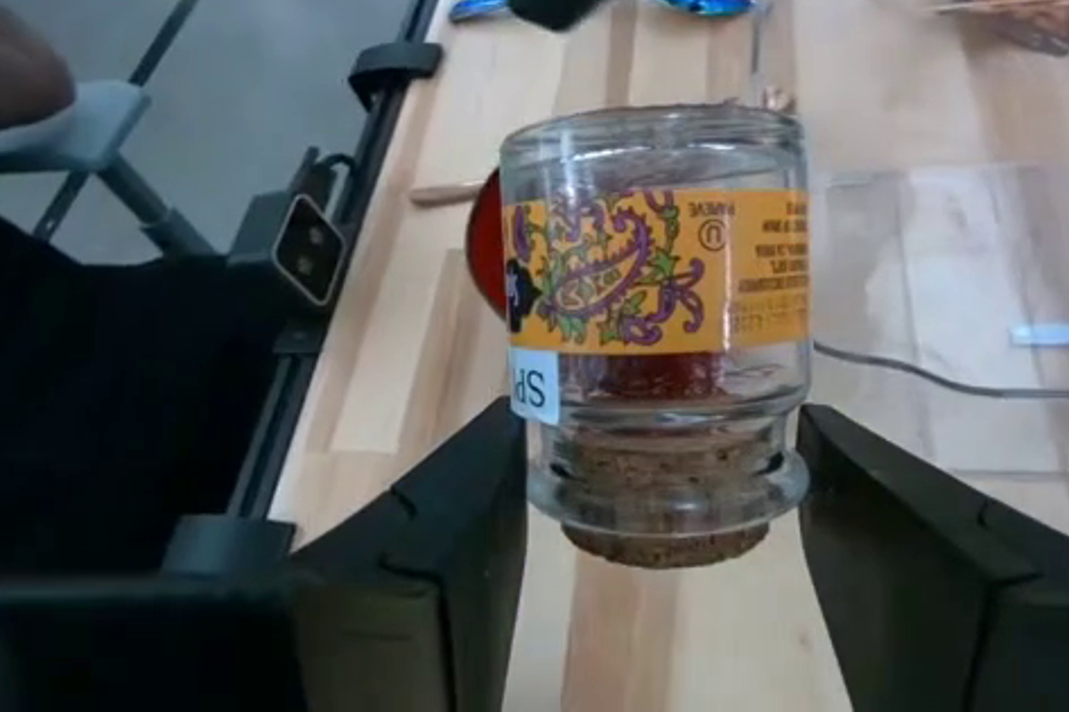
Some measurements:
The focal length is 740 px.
the spice jar @ <654, 193> width (inches): 1.4
the spice jar @ <654, 193> long side (inches): 2.1
the spice jar @ <654, 193> depth value (inches): 3.2
